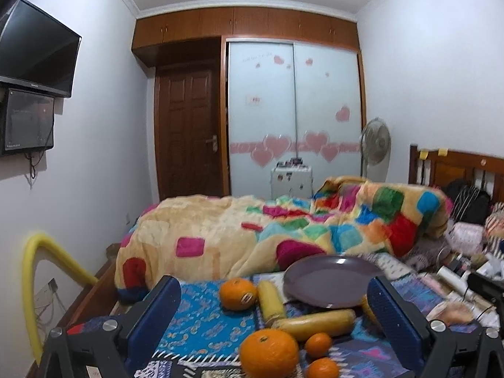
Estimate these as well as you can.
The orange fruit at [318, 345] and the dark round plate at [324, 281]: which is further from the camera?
the dark round plate

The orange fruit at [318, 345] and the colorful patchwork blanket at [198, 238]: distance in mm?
around 559 mm

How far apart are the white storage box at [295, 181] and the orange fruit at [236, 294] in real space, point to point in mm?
around 1658 mm

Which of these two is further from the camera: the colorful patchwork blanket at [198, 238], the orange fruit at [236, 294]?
the colorful patchwork blanket

